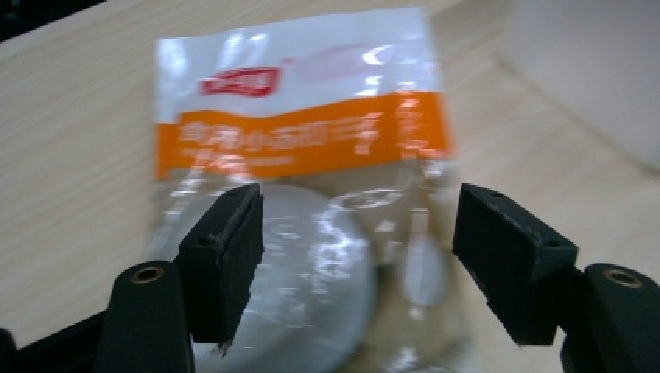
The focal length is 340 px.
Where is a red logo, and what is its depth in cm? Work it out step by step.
Position in the image: (248, 81)
Edges: (203, 82), (277, 82)
Apparent size = 277 - 203 = 74 px
True size ≈ 4.4 cm
Depth = focal length * true size / apparent size = 340 * 4.4 / 74 = 20.2 cm
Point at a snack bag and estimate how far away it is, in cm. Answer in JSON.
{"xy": [301, 106], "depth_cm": 17.8}
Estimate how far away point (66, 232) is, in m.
0.183
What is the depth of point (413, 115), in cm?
15.9
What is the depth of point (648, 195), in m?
0.174
